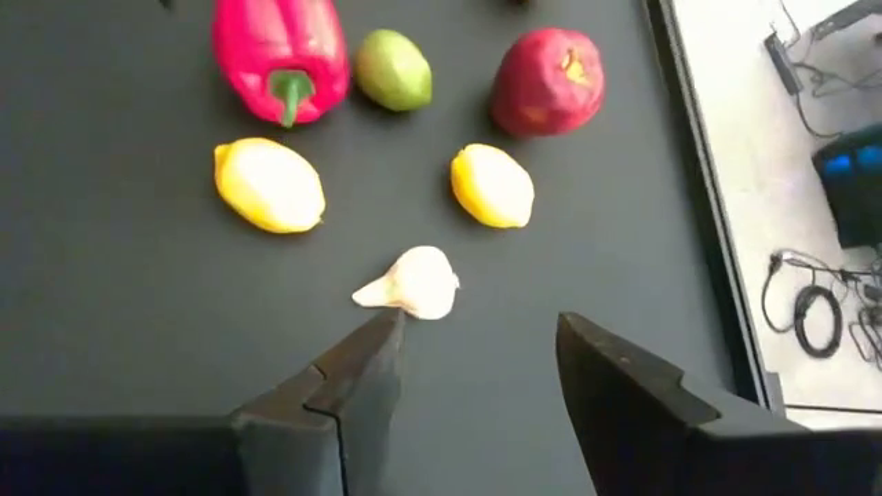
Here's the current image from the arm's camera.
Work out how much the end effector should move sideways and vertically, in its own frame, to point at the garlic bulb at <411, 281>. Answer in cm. left: 3.2 centimetres and down: 6.3 centimetres
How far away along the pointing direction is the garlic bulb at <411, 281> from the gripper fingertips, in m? 0.164 metres
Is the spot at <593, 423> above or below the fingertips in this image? below
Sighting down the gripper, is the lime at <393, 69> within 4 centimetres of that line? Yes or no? no
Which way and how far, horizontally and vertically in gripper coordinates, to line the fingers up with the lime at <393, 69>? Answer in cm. left: 4.5 centimetres and up: 6.5 centimetres
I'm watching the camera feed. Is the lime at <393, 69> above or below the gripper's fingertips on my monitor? above
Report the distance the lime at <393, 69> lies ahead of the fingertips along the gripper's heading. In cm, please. 22.7 centimetres
